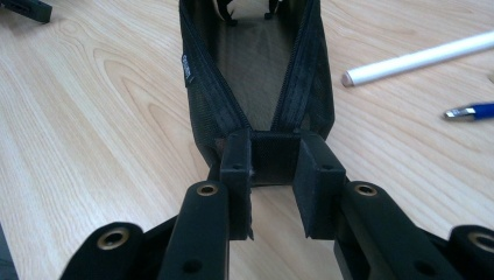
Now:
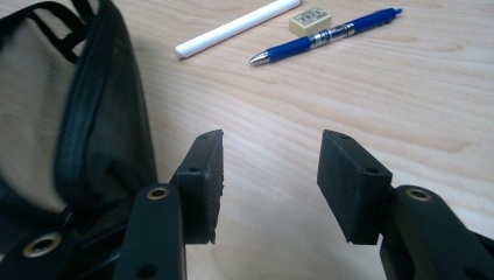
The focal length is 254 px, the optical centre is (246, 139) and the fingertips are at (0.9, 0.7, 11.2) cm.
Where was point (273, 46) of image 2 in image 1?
[476, 100]
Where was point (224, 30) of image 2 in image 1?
[404, 63]
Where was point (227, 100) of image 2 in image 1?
[416, 160]
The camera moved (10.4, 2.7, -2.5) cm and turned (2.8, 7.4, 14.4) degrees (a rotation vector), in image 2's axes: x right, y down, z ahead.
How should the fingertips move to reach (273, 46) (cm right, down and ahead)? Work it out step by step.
Same point in image 1: (476, 100)
Lens distortion: small
Corrected for the turn = (476, 100) rotated by (-2.8, -7.4, -14.4) degrees = (407, 69)
Disparity in x = 407 - 273 = 134 px
Pixels from centre = 407 - 246 = 161 px
Depth = (focal length * move right - pixels from centre * move ahead) / disparity = (254 * 10.4 - 161 * (-2.5)) / 134 = (2641.6 - (-402.5)) / 134 = 3044.1 / 134 = 22.7 cm
Right of the camera = (x - centre x) * depth / focal length = (273 - 246) * 22.7 / 254 = 2.4 cm
Down from the camera = (y - centre y) * depth / focal length = (46 - 139) * 22.7 / 254 = -8.3 cm
From the fingertips = (right, down, depth) - fingertips = (2.4, -8.3, 22.7) - (0.9, 0.7, 11.2) = (1.5, -9.0, 11.5) cm
Would the fingertips close on that exact spot? no
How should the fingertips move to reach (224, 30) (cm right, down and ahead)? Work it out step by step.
Same point in image 1: (404, 63)
Lens distortion: small
Corrected for the turn = (404, 63) rotated by (-2.8, -7.4, -14.4) degrees = (340, 50)
Disparity in x = 340 - 224 = 116 px
Pixels from centre = 340 - 246 = 94 px
Depth = (focal length * move right - pixels from centre * move ahead) / disparity = (254 * 10.4 - 94 * (-2.5)) / 116 = (2641.6 - (-235)) / 116 = 2876.6 / 116 = 24.8 cm
Right of the camera = (x - centre x) * depth / focal length = (224 - 246) * 24.8 / 254 = -2.1 cm
Down from the camera = (y - centre y) * depth / focal length = (30 - 139) * 24.8 / 254 = -10.6 cm
From the fingertips = (right, down, depth) - fingertips = (-2.1, -10.6, 24.8) - (0.9, 0.7, 11.2) = (-3.0, -11.3, 13.6) cm
Would the fingertips close on that exact spot? no
